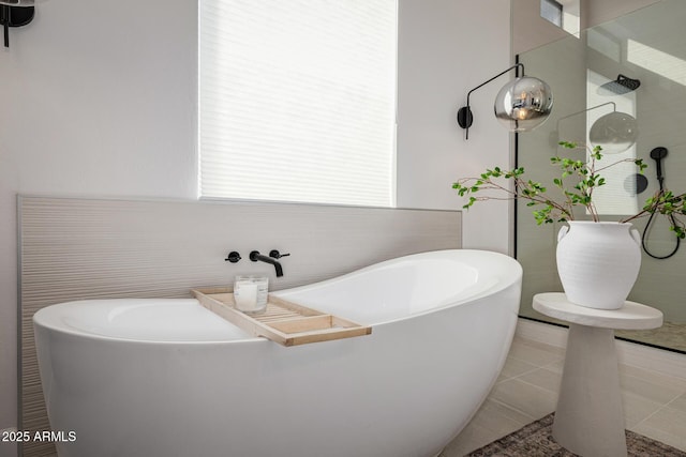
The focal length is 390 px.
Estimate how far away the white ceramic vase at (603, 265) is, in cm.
131.7
